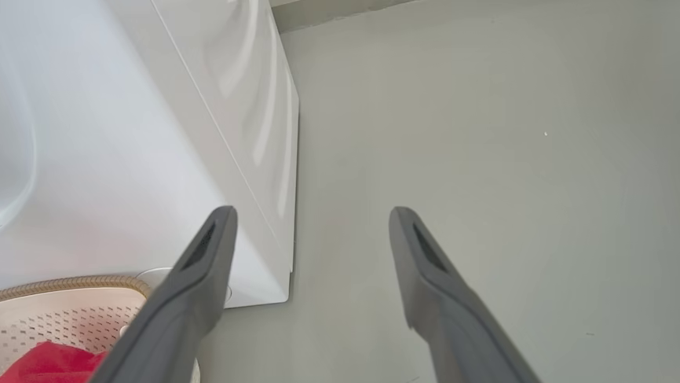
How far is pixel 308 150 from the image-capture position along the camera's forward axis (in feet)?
2.243

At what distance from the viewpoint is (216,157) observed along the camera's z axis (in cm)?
31.5

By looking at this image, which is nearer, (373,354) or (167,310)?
(167,310)

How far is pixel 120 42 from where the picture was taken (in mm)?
213

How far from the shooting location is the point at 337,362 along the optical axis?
0.435 metres

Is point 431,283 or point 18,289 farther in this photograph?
point 18,289

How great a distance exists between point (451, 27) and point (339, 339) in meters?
0.713

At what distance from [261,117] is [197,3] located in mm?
172

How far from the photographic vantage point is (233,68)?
1.275ft

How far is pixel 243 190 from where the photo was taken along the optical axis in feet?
1.213

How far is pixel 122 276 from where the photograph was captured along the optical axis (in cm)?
39.4

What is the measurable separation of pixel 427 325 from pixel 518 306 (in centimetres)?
41.2

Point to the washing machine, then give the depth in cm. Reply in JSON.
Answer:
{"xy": [111, 68], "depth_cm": 22.3}

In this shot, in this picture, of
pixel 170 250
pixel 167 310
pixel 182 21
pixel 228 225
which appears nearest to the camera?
pixel 167 310

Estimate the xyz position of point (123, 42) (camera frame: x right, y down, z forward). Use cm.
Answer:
(-12.7, -8.7, 21.4)

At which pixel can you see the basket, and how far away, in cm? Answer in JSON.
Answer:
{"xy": [33, 290], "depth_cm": 39.7}

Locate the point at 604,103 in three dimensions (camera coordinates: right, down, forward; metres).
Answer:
(0.399, -0.133, 0.619)

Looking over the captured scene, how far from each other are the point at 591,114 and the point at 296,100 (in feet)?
1.610

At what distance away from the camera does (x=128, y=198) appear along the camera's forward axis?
310mm
